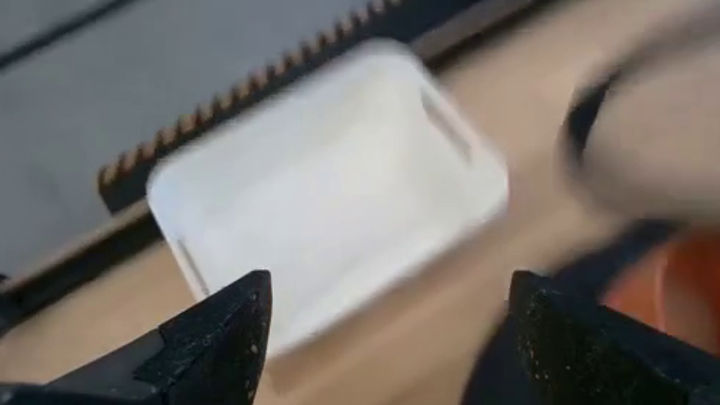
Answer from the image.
Does the white tray near 328,187 sit beyond the 0.2 m mark from the camera?
a. Yes
b. No
a
Quick one: depth of the spot at pixel 426,5?
a. 1.445 m
b. 0.670 m
a
Is the spot at pixel 242,303 farther from the camera than the spot at pixel 16,137?
a. Yes
b. No
b
Find the depth of the spot at pixel 110,276.
a. 0.351 m
b. 0.581 m
c. 0.960 m
a
Need depth of the spot at pixel 711,299 from the camera.
a. 0.538 m
b. 0.290 m
b
Estimate the distance from the camera to the spot at pixel 31,120.
a. 0.737 m
b. 1.341 m
c. 2.439 m
d. 4.436 m
b
how far away is the spot at pixel 663,380 from the camera in this shot
a. 0.036 m
b. 0.062 m
c. 0.107 m
d. 0.183 m
b
Using depth, how far is the spot at pixel 711,299 from the white tray near 328,187?
a. 0.264 m
b. 0.126 m
a
